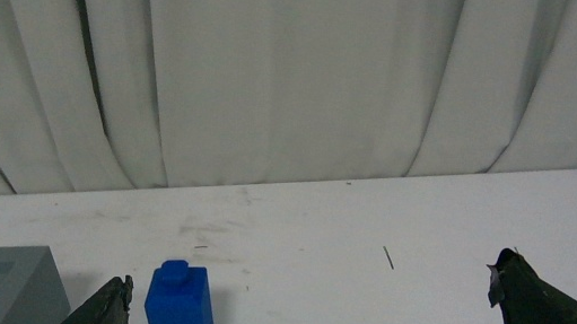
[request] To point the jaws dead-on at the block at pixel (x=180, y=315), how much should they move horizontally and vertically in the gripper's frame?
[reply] Left: 69 mm / down: 198 mm
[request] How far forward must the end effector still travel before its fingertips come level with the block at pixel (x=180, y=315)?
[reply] 175 mm
